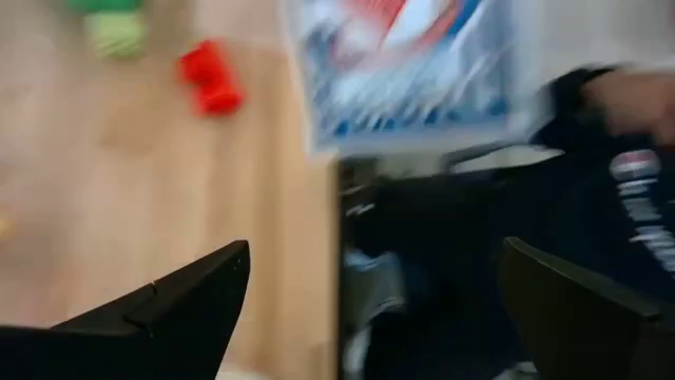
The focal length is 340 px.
[INFO] the red block at pixel (209, 81) distance to camera: 318 mm.
[INFO] closer to camera (the spot at (652, 326) vs the spot at (233, 111)): The spot at (652, 326).
[INFO] nearest to cam (the spot at (200, 84)|the spot at (360, 268)): The spot at (200, 84).
[INFO] estimated 3D distance, the spot at (360, 268) to the red block at pixel (209, 81): 256 mm.
[INFO] depth to the spot at (147, 315): 61 mm.
[INFO] direct distance the spot at (547, 320)–the spot at (99, 72): 353 mm.
